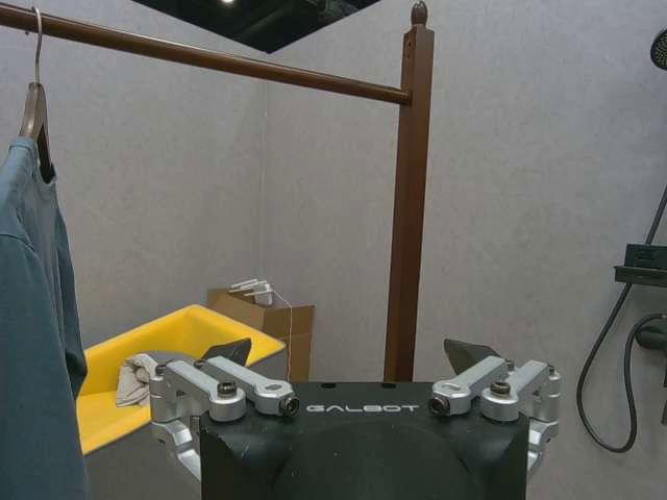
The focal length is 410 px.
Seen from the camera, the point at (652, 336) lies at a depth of 1006 millimetres.
